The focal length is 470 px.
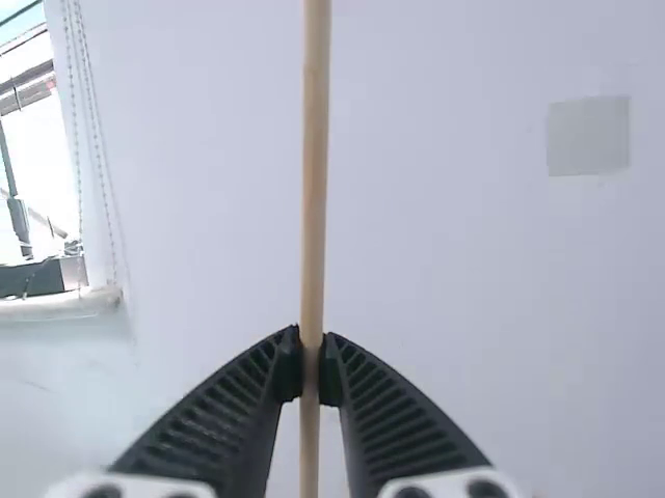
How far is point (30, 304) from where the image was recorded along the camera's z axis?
0.614m

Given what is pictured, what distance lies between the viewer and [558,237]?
373mm

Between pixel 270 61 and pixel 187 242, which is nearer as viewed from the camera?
pixel 270 61

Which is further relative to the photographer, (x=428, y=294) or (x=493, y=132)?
(x=428, y=294)

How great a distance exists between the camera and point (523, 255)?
387 mm

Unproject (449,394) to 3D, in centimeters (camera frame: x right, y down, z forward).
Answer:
(9.8, 13.4, 43.6)

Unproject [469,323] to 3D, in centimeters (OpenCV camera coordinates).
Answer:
(11.1, 6.5, 41.7)

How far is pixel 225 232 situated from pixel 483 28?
0.314 metres

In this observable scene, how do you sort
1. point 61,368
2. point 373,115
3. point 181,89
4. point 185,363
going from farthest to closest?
point 61,368 → point 185,363 → point 181,89 → point 373,115

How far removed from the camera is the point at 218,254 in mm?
513

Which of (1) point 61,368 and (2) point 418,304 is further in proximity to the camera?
(1) point 61,368

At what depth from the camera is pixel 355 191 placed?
439mm

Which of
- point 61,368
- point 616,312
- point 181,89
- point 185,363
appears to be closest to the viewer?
point 616,312

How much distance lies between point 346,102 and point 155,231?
271 mm

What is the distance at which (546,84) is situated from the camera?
0.357m

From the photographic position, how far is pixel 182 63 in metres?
0.487

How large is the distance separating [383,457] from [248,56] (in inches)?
17.57

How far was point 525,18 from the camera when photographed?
1.167 feet

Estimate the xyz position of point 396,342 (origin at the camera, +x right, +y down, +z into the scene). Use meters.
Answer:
(0.050, 0.089, 0.451)

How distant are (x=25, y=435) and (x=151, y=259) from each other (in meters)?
0.395

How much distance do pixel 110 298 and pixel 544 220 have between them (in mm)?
491

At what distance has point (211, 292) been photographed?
52.6cm

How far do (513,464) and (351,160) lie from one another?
0.311 m
